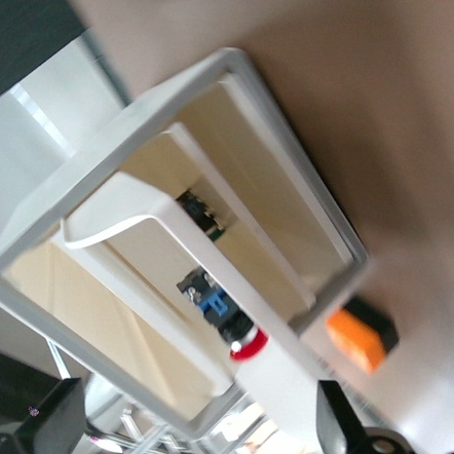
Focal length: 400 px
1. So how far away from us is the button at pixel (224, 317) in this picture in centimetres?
30.6
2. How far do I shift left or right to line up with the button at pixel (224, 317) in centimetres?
1.0 right
